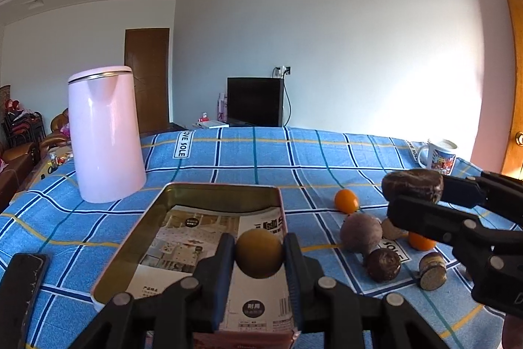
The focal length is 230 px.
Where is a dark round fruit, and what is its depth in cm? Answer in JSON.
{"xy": [384, 264], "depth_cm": 19.5}
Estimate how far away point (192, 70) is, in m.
3.119
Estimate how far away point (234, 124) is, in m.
2.220
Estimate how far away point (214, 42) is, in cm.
247.1
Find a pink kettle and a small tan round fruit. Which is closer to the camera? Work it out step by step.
Pink kettle: at (106, 136), depth: about 28.7 cm
Small tan round fruit: at (260, 253), depth: about 10.6 cm
Depths: 10.6 < 28.7
Closer: small tan round fruit
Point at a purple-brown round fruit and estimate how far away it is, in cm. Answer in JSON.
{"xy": [360, 231], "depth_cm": 22.2}
